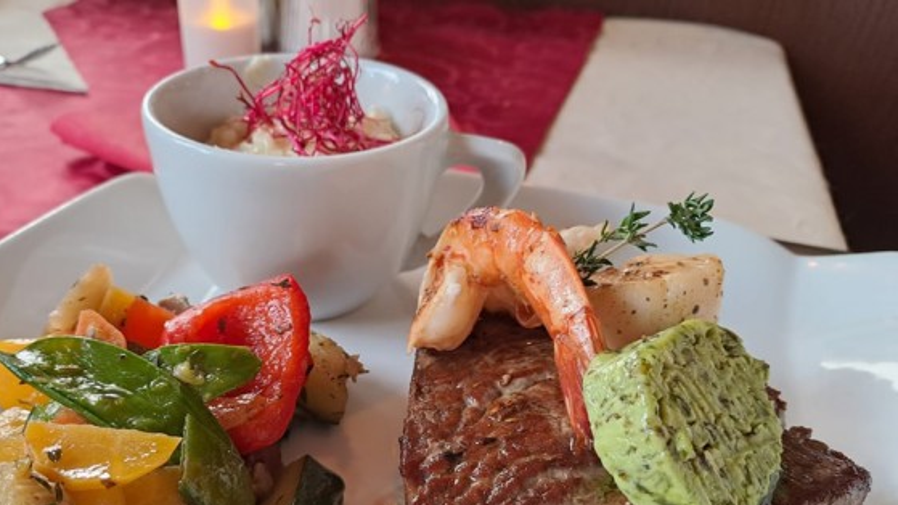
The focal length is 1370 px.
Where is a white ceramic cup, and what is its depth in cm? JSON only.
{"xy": [312, 193], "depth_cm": 39.2}
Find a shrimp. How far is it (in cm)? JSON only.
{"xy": [513, 288], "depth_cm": 37.1}
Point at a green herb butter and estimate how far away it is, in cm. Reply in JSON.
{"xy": [686, 428], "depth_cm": 31.0}
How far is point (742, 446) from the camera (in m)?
0.317
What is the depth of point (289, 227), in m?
0.402
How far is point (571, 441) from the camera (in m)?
0.335
